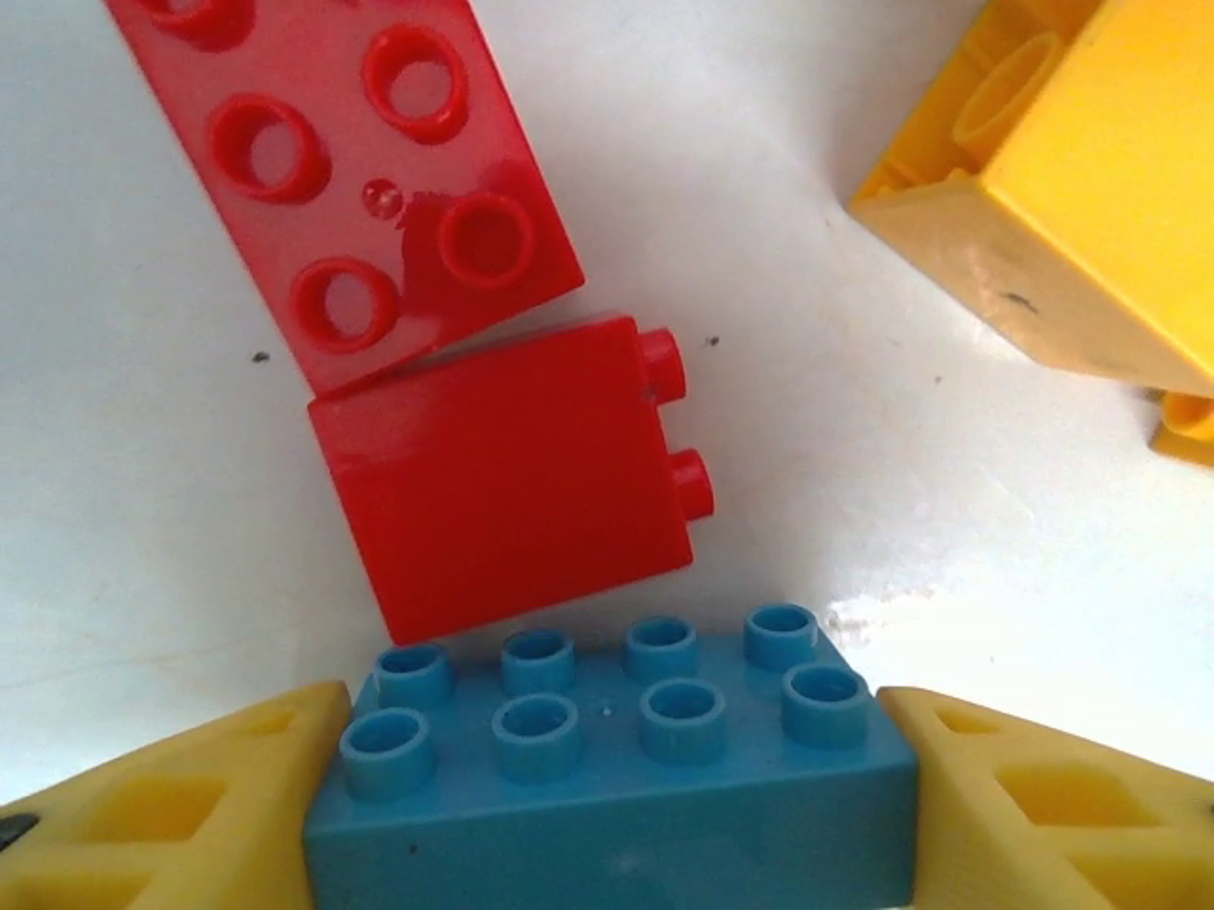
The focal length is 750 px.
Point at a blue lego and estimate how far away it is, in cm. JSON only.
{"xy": [672, 768], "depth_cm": 7.3}
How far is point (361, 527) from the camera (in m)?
0.086
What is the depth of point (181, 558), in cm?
10.1
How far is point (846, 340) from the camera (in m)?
0.102
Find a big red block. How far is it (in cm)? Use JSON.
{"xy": [507, 478], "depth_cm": 8.6}
